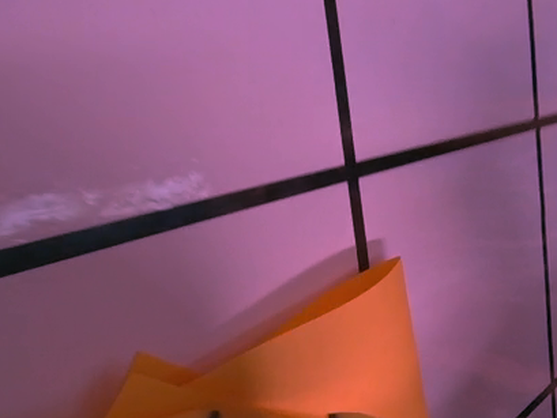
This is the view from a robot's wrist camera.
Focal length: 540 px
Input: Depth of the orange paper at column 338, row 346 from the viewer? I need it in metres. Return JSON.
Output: {"value_m": 0.115}
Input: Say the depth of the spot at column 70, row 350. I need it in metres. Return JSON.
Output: {"value_m": 0.082}
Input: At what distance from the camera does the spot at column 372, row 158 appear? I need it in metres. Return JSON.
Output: {"value_m": 0.131}
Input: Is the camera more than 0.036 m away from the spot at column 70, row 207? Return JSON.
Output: {"value": true}
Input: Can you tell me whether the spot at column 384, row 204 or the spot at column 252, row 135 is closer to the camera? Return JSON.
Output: {"value": "spot at column 252, row 135"}
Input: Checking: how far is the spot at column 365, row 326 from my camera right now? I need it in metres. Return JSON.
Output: {"value_m": 0.120}
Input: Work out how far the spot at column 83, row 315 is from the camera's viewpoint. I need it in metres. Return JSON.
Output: {"value_m": 0.084}
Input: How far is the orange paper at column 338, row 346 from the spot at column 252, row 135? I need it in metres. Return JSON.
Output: {"value_m": 0.048}
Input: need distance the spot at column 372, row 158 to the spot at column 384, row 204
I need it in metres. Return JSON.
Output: {"value_m": 0.012}
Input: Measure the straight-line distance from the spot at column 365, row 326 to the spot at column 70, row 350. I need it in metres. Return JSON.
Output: {"value_m": 0.064}
